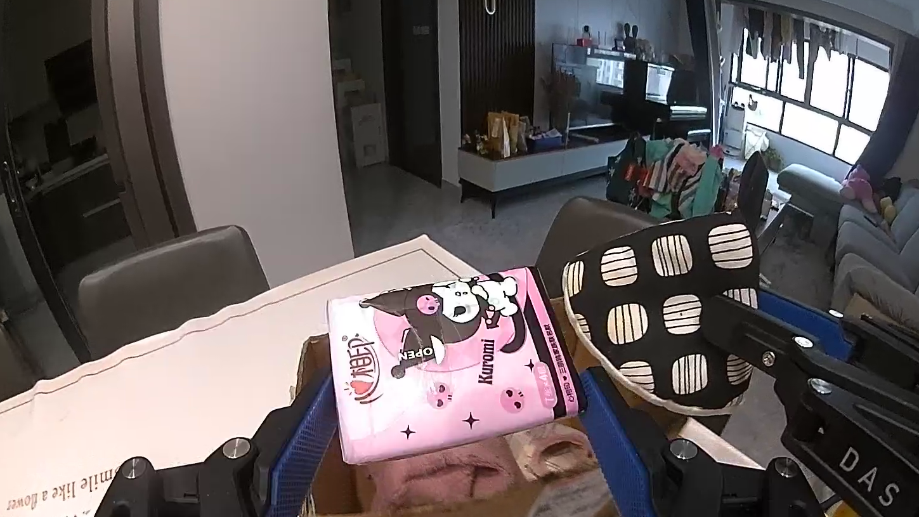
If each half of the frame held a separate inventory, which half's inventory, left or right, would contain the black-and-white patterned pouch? right
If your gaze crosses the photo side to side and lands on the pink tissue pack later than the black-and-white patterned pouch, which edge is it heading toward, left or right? left
